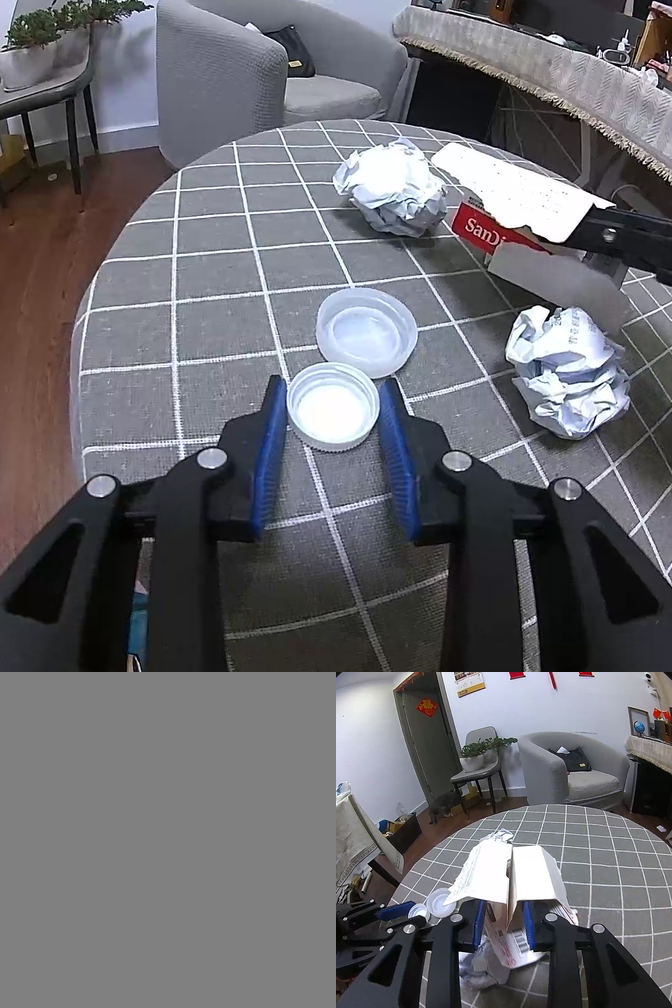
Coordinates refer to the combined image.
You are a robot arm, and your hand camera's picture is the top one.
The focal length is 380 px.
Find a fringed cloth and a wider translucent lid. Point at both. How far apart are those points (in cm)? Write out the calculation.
Fringed cloth: at (613, 87), depth ~ 61.9 cm
Wider translucent lid: at (367, 331), depth ~ 15.1 cm
Gap in the image plane ~ 83.2 cm
Depth gap = 61.9 - 15.1 = 46.8 cm
Distance = sqrt(gap in the image plane**2 + depth gap**2) = sqrt(83.2**2 + 46.8**2) = 95.5 cm
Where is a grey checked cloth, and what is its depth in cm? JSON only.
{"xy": [213, 266], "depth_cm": 17.2}
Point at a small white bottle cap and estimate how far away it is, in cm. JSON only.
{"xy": [334, 411], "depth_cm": 12.3}
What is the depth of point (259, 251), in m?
0.185
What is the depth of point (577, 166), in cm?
113.9
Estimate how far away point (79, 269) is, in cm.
84.1
